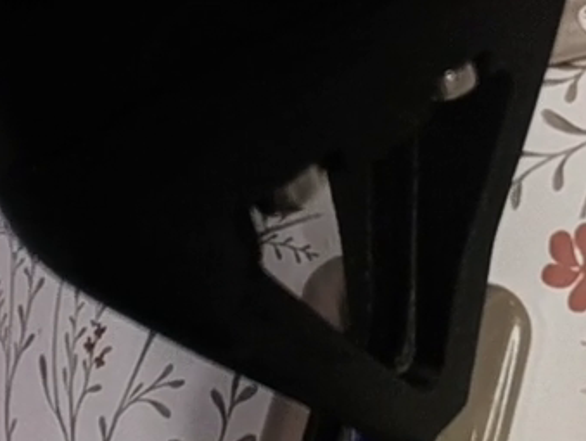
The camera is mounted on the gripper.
[INFO] camera range to pixel (298,341): 6.1cm
[INFO] camera range to pixel (479,125): 7.1cm
[INFO] camera range to pixel (457,400): 9.8cm
